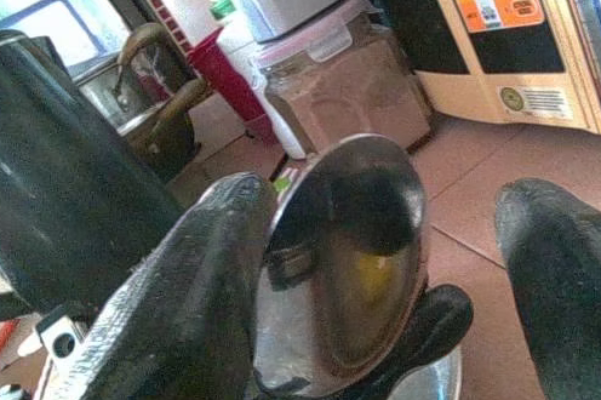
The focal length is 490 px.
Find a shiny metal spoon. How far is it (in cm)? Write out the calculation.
Position in the image: (342, 261)
Edges: (321, 396), (371, 135)
Span in the image = √((371 − 321)² + (396 − 135)²) = 266 px
Actual span ≈ 6.7 cm
Depth = focal length × actual span / span in the image = 490 × 6.7 / 266 = 12.3 cm
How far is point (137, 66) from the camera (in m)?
0.584
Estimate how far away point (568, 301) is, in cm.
7.1
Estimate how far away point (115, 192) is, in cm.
42.3
